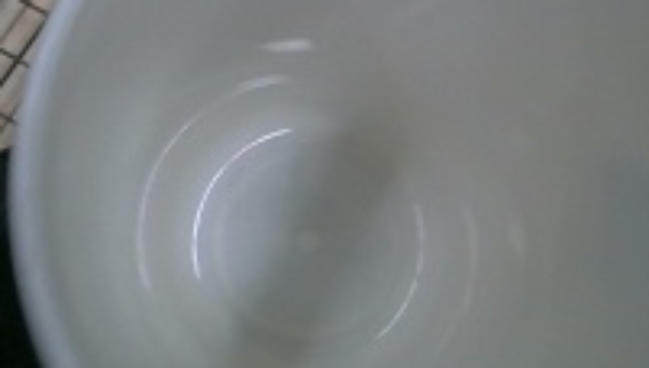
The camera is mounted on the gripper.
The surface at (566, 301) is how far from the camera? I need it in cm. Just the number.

8.9

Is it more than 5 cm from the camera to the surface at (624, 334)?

Yes

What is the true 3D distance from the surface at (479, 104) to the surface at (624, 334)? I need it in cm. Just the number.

3.7

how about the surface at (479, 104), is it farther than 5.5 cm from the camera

Yes

